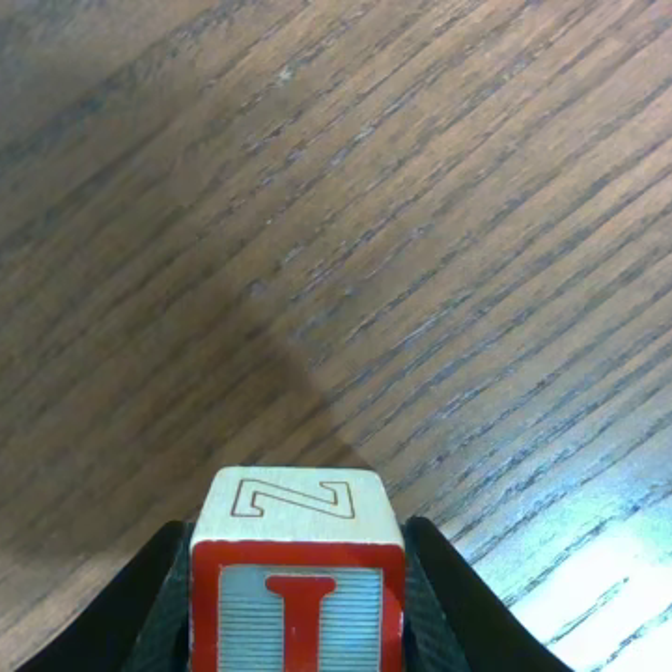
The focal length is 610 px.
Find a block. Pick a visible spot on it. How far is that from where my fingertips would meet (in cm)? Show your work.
Where the fingertips would meet: at (284, 551), depth ≈ 9.5 cm
Block: at (295, 542), depth ≈ 8.1 cm
Ahead = object depth - fingertip depth = 8.1 - 9.5 = -1.4 cm
Right of the fingertips ≈ 0.2 cm
Down from the fingertips ≈ -0.6 cm
Total distance = sqrt(ahead^2 + right^2 + down^2) = sqrt((-1.4)^2 + 0.2^2 + (-0.6)^2) = 1.5 cm
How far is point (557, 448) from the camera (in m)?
0.112
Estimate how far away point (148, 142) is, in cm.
10.6
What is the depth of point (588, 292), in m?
0.109
